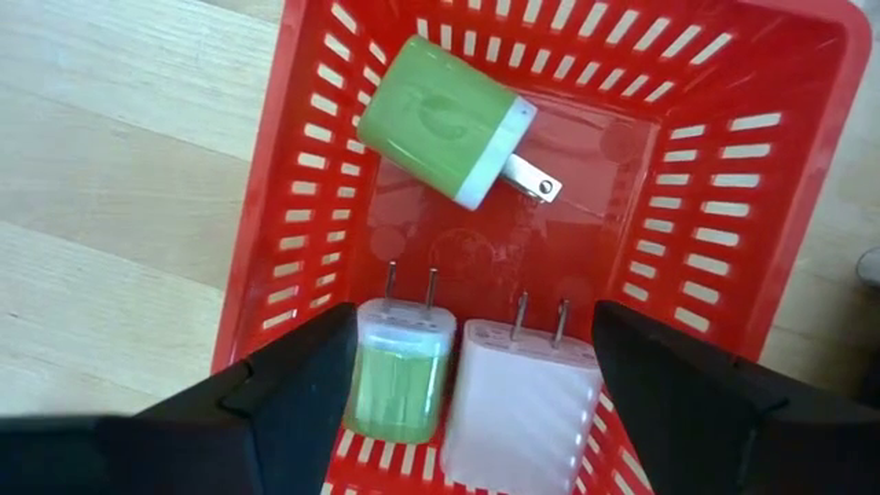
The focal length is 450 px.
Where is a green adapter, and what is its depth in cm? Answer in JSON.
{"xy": [443, 118], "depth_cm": 11.0}
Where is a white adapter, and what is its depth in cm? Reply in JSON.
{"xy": [523, 400], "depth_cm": 12.0}
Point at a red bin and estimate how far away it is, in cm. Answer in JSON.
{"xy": [825, 83], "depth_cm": 8.5}
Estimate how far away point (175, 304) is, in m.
0.16
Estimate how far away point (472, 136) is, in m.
0.11
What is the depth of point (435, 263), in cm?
15.1
